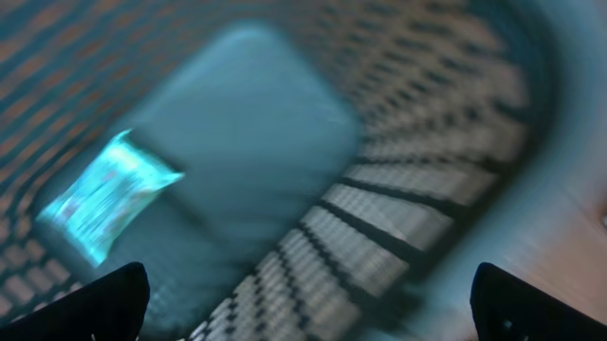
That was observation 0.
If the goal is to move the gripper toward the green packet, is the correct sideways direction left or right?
left
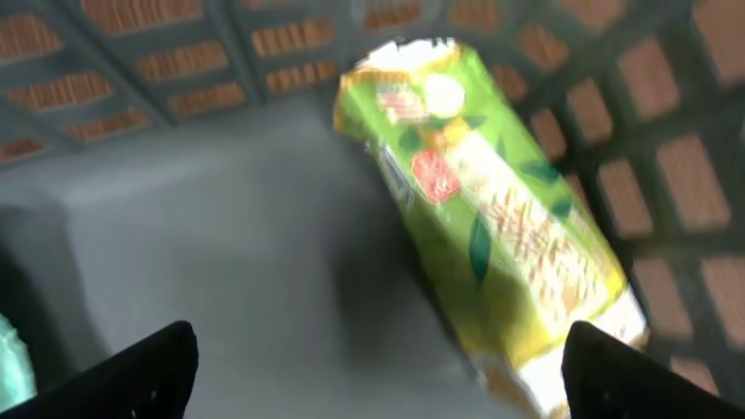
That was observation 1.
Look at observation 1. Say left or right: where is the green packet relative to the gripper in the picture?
right
